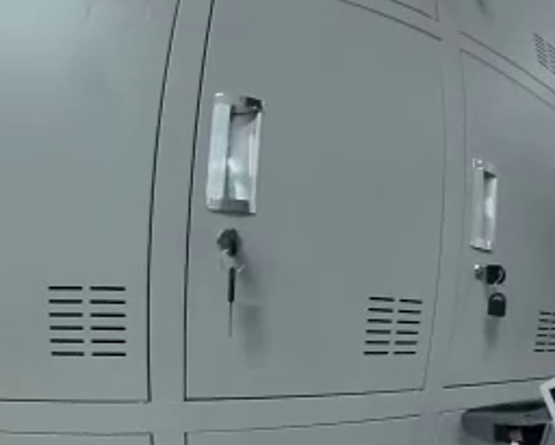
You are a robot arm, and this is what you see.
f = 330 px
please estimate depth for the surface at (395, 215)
Depth: 33.3 centimetres.
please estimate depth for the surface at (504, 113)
Depth: 40.5 centimetres.
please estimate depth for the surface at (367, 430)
Depth: 28.9 centimetres.
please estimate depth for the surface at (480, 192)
Depth: 37.1 centimetres.
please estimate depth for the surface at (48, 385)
Depth: 22.3 centimetres.
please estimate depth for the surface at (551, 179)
Depth: 42.2 centimetres.
